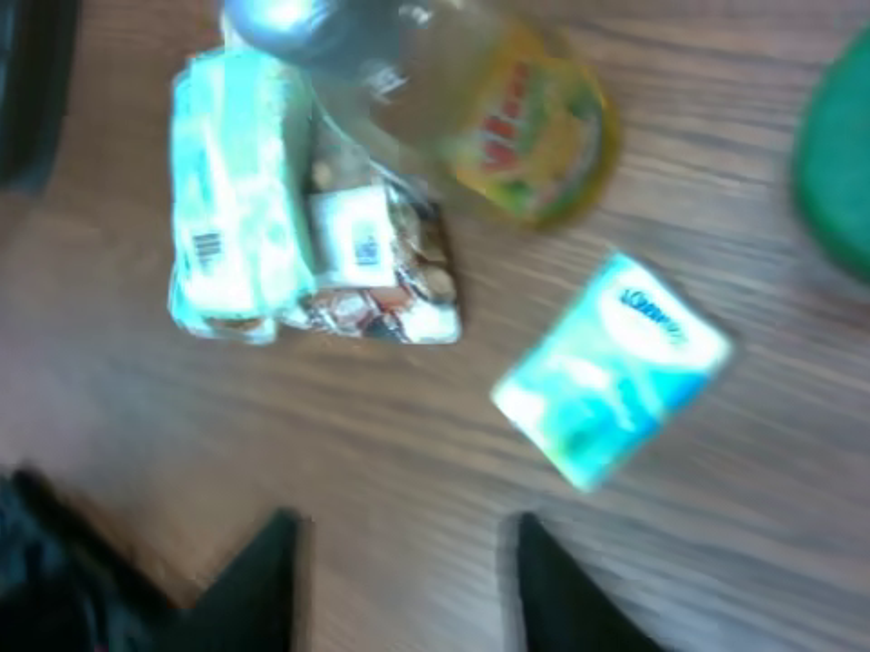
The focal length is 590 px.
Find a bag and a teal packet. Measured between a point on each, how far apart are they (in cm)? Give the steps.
Bag: at (283, 216), depth ≈ 24.9 cm
Teal packet: at (613, 368), depth ≈ 20.5 cm
Difference in the image plane ≈ 13.9 cm
Depth difference = 24.9 − 20.5 = 4.4 cm
Straight-line distance = √(difference in the image plane² + depth difference²) = √(13.9² + 4.4²) = 14.6 cm
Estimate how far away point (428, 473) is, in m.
0.277
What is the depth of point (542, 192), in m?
0.194
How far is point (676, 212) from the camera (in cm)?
21.9
